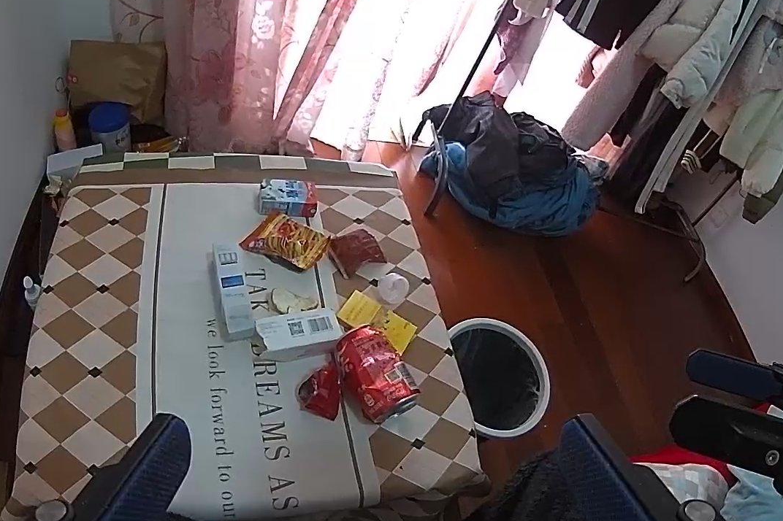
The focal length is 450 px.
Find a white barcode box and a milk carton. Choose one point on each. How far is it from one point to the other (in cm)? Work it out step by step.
White barcode box: pixel (297, 336), depth: about 52.8 cm
Milk carton: pixel (288, 197), depth: about 65.6 cm
Offset across the image: about 19.6 cm
Depth offset = 65.6 - 52.8 = 12.8 cm
Distance = sqrt(offset across the image^2 + depth offset^2) = sqrt(19.6^2 + 12.8^2) = 23.4 cm
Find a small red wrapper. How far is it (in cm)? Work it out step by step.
Pixel: (321, 392)
Opposite edges: (312, 413), (335, 366)
Span in pixels = sqrt((335 - 312)^2 + (413 - 366)^2) = 52 px
Actual span: about 6.2 cm
Distance from the camera = focal length * actual span / span in pixels = 450 * 6.2 / 52 = 53.7 cm
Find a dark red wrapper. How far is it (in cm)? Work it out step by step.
Pixel: (357, 252)
Opposite edges: (332, 261), (377, 240)
Span in pixels = sqrt((377 - 332)^2 + (261 - 240)^2) = 50 px
Actual span: about 7.5 cm
Distance from the camera = focal length * actual span / span in pixels = 450 * 7.5 / 50 = 67.5 cm
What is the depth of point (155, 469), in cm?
9.0
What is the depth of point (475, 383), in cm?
99.0
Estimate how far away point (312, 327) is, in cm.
53.9
